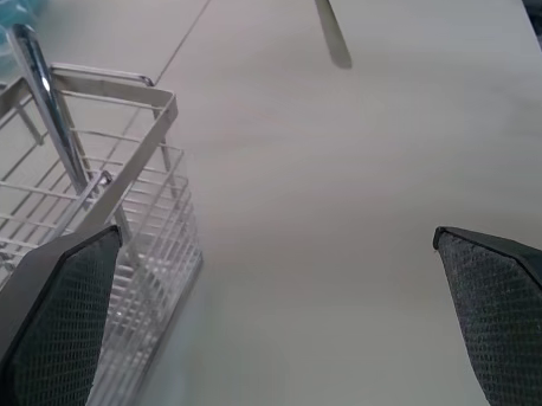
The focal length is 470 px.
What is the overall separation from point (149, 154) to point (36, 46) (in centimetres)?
8.5

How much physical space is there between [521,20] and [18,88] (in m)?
0.57

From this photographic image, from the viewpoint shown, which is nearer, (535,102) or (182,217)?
(182,217)

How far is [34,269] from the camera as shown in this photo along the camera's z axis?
70 millimetres

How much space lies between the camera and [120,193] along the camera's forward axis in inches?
6.91

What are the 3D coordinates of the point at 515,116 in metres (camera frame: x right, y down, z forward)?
(0.215, -0.076, 0.428)

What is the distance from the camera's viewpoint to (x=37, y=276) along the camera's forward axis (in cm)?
6.8

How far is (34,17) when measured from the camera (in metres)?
0.56

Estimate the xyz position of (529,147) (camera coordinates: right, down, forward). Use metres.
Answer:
(0.212, -0.046, 0.399)

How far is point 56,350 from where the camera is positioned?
0.07m

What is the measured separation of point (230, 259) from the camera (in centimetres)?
31.3

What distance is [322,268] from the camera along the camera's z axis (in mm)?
308

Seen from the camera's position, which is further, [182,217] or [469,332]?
[182,217]

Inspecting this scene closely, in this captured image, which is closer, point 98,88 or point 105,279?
point 105,279

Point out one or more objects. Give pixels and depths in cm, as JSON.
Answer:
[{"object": "metal utensil", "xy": [46, 103], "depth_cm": 22.0}]

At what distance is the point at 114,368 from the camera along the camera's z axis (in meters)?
0.25

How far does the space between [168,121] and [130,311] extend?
115mm
